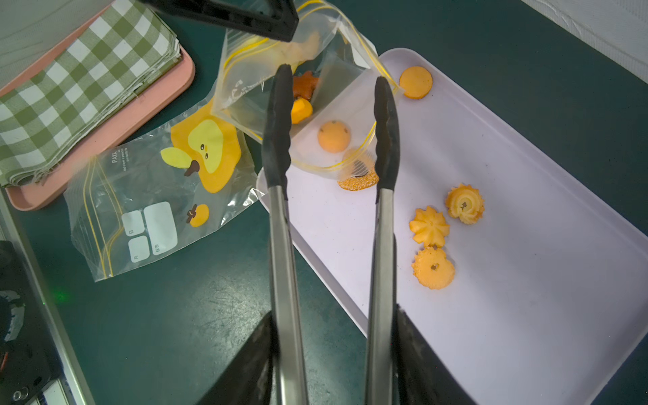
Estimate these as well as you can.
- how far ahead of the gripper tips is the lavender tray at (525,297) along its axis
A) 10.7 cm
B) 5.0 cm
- A
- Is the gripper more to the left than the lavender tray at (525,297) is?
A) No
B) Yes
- B
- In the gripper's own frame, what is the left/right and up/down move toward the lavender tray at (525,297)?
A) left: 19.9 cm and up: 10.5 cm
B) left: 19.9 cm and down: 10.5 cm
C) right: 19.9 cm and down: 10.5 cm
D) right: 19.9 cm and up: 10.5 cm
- C
